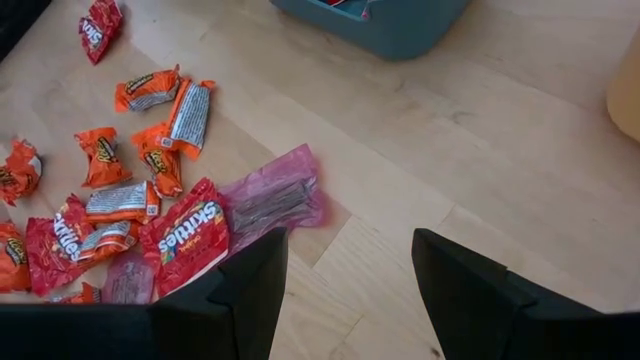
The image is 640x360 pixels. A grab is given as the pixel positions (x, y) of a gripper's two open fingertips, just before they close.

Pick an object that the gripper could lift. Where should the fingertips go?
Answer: [[85, 175], [132, 137]]

